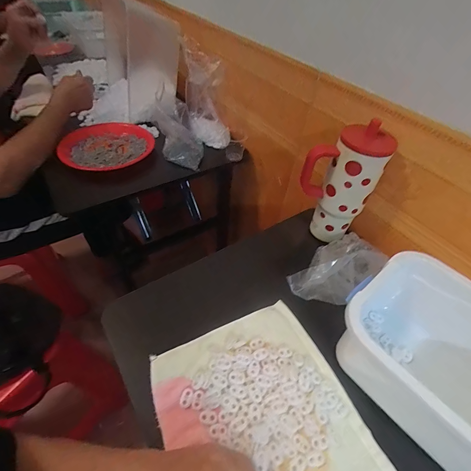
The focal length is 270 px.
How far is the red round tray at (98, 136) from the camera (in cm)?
74.9
